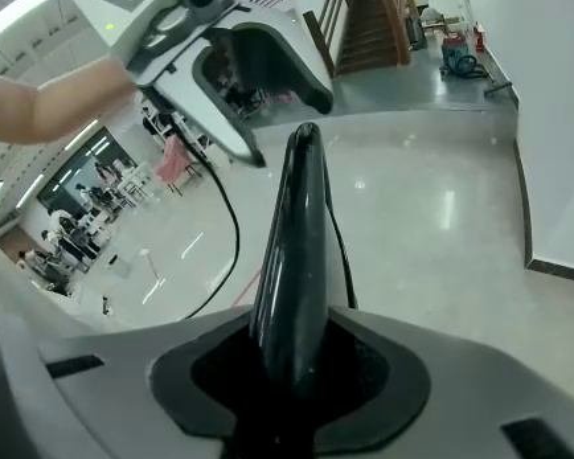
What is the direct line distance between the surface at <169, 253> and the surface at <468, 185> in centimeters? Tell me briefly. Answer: Around 279 cm, point to point.
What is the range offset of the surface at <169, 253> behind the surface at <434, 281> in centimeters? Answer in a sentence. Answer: I'd say 130 cm.
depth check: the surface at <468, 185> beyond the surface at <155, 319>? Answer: No
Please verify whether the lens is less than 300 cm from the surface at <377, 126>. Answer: Yes
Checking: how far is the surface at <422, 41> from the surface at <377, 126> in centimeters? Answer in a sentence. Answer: My estimate is 329 cm.
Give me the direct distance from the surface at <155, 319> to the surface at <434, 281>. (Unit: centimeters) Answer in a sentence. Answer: The distance is about 206 cm.
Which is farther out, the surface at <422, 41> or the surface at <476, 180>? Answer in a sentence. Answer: The surface at <422, 41> is farther.
